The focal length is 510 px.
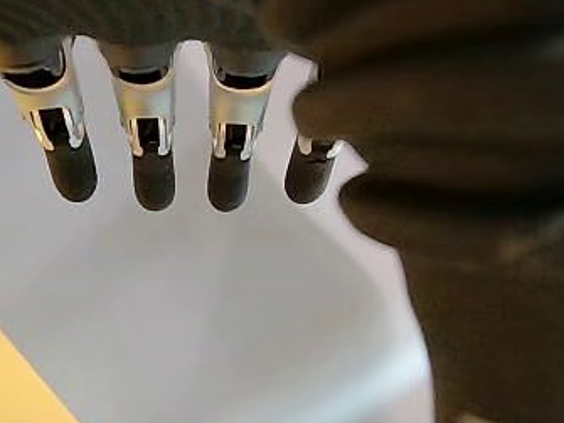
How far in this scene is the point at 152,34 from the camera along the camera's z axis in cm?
9.5

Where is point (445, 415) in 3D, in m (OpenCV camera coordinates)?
(0.019, 0.024, 0.060)

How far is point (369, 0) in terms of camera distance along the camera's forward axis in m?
0.057

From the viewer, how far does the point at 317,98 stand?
0.067 meters

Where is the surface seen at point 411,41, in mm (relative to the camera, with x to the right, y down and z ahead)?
(12, -16, 55)

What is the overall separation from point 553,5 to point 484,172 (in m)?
0.014

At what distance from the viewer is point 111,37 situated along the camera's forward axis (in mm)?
97

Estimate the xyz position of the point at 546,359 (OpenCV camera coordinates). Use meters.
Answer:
(0.025, 0.014, 0.051)

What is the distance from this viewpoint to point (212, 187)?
18.5 cm

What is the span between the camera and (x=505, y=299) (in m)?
0.052

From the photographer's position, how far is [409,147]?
0.058 meters

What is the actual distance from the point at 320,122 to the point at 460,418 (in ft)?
0.127

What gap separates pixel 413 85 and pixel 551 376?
31 mm

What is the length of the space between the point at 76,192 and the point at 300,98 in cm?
12.4

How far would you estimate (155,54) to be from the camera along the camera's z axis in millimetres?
133

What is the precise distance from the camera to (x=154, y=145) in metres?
0.172

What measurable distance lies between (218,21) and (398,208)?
52 mm
